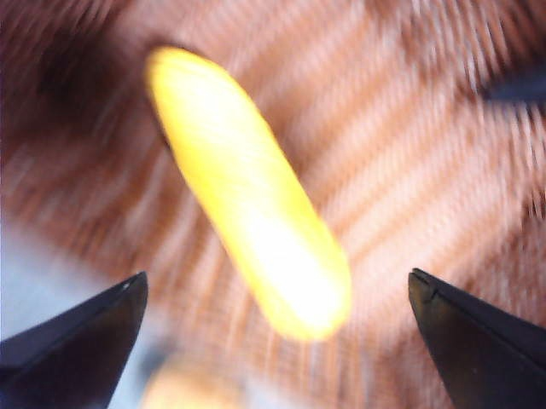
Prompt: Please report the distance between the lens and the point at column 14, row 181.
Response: about 170 mm

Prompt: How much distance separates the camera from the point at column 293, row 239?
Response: about 194 mm

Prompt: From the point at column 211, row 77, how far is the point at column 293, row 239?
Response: about 87 mm

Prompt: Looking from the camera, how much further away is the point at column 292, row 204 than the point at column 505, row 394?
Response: about 118 mm

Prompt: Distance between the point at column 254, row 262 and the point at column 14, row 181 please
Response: about 113 mm

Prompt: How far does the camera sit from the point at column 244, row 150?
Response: about 186 mm

